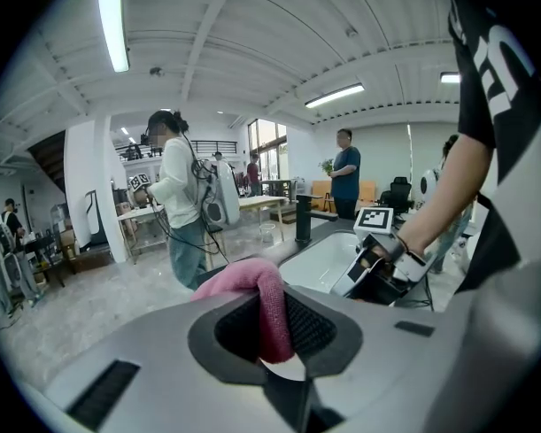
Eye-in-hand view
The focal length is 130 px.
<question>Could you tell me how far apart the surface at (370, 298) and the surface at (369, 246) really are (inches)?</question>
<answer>roughly 3.6 inches</answer>
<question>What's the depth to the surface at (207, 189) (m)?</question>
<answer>roughly 0.749 metres</answer>
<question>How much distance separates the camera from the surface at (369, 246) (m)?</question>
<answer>roughly 0.190 metres</answer>
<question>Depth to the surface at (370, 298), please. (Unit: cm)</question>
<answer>roughly 17.1 centimetres</answer>
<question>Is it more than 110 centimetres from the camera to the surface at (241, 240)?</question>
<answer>yes</answer>
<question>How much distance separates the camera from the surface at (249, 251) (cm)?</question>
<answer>roughly 209.3 centimetres</answer>
